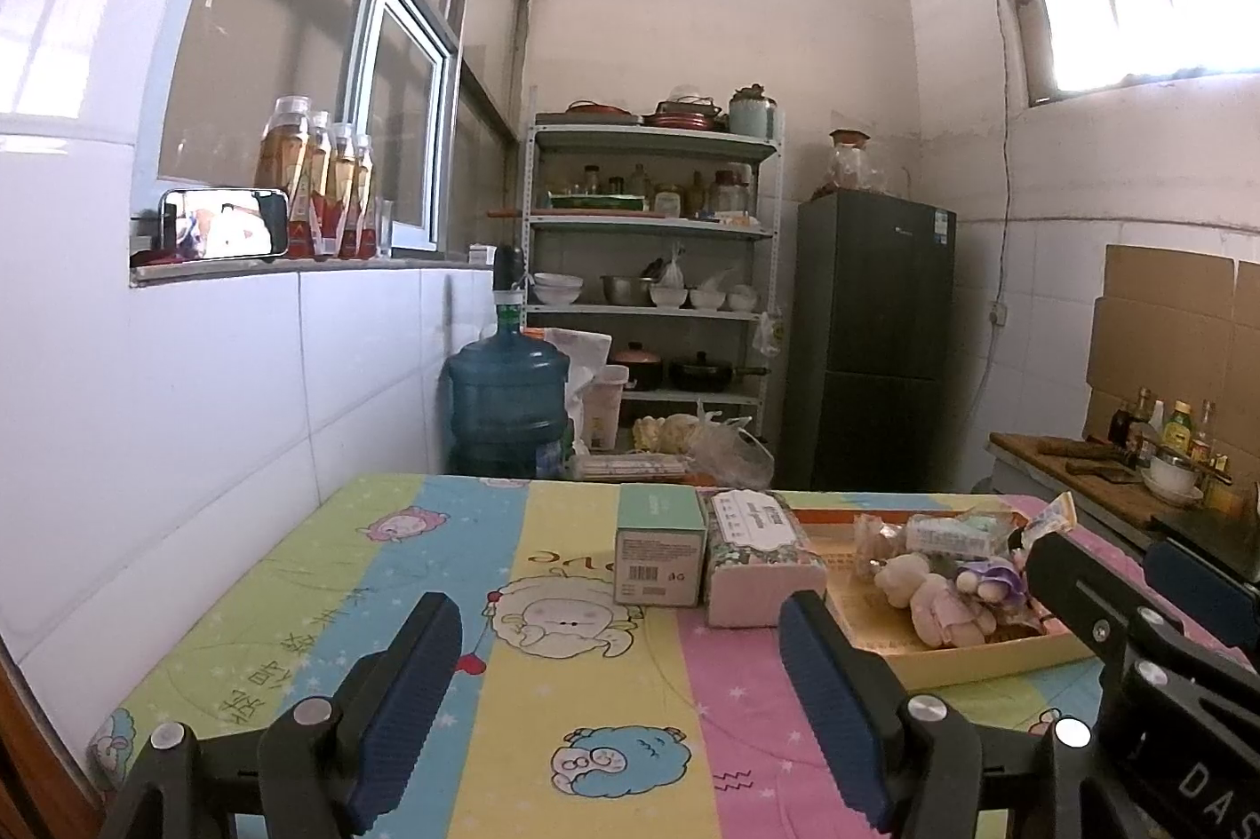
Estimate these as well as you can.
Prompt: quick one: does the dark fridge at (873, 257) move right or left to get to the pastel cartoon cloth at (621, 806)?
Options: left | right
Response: left

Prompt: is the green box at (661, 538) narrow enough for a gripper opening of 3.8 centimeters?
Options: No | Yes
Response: No

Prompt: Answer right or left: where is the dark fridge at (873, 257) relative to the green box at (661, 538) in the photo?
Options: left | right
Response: right

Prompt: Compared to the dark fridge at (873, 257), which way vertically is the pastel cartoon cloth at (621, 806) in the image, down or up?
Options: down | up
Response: down

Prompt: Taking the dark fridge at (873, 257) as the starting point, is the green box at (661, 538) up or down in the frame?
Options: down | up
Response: down

